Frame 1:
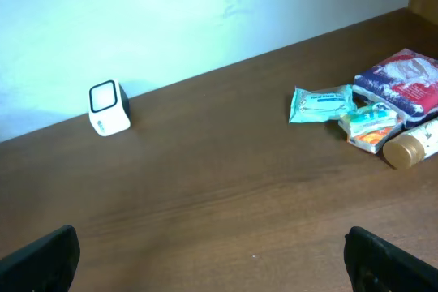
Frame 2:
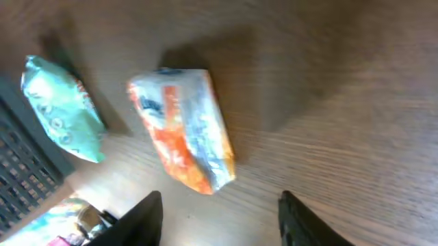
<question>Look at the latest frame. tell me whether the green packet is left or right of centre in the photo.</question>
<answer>left</answer>
